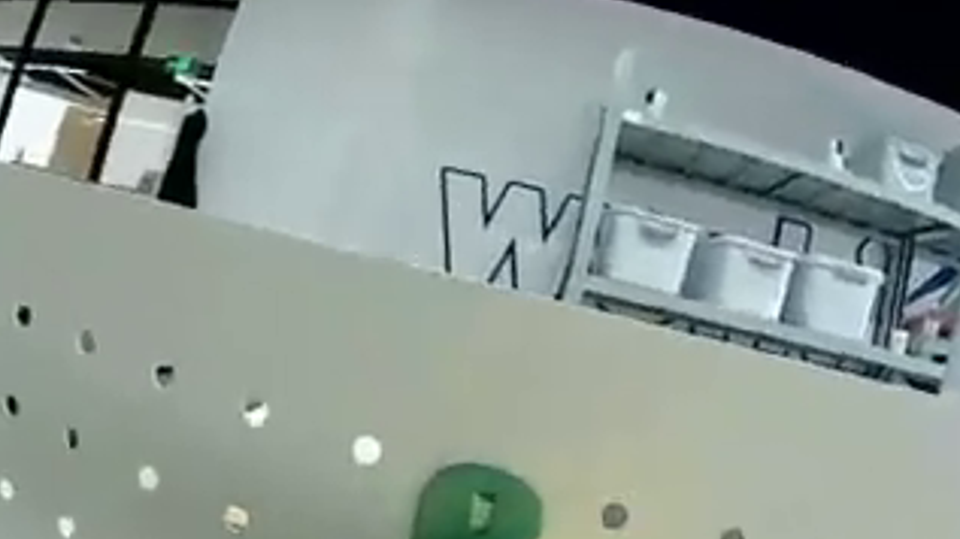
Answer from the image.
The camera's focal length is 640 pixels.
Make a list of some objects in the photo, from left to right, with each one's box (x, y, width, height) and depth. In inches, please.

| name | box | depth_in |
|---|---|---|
| white storage bin | [594, 206, 103, 88] | 78.0 |
| white storage bin | [684, 233, 109, 88] | 78.8 |
| white storage bin | [784, 254, 100, 85] | 76.0 |
| white storage bin | [848, 136, 91, 64] | 78.2 |

